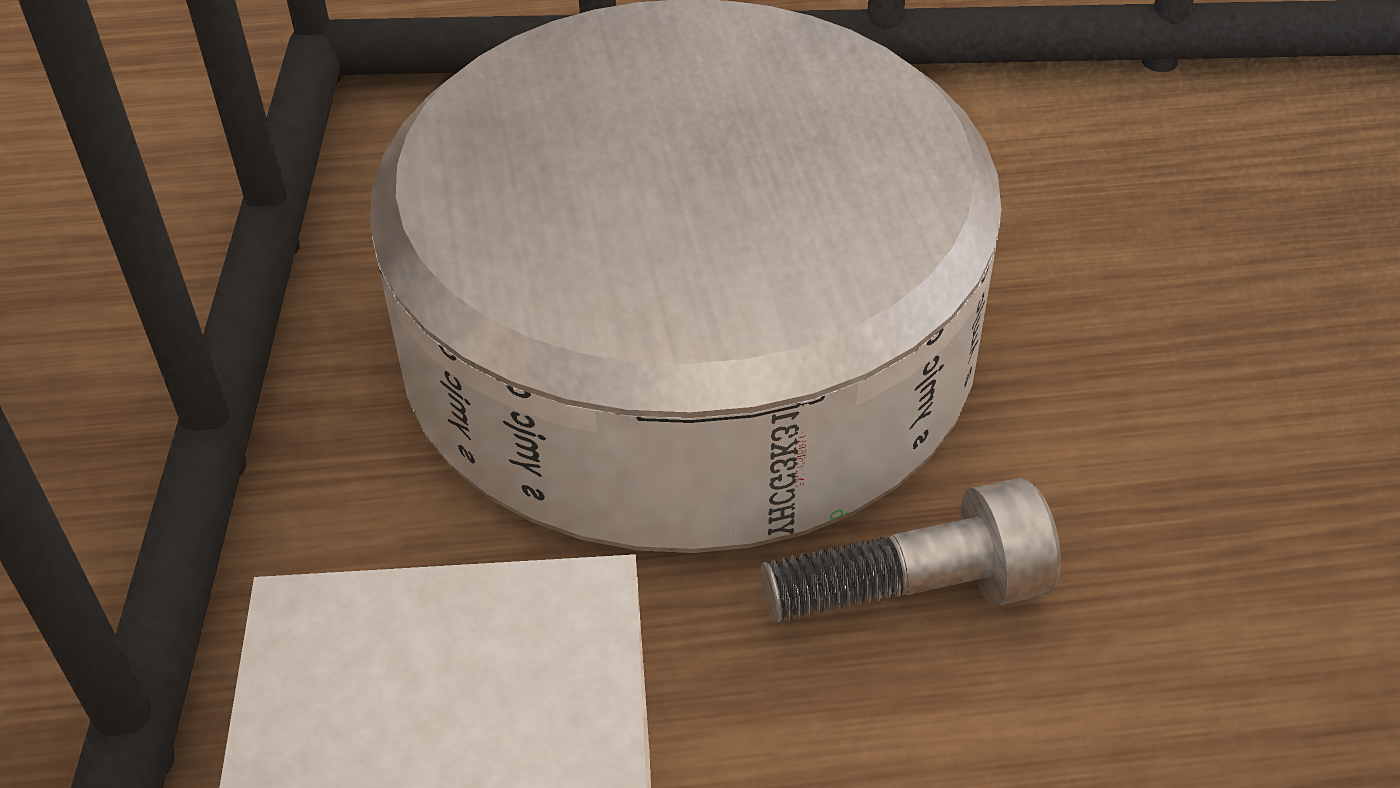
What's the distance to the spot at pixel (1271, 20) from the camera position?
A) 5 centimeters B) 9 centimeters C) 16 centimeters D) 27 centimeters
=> D
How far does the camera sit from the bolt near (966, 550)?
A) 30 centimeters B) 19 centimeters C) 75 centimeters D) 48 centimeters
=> B
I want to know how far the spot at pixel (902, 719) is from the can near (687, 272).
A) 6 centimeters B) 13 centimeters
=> A
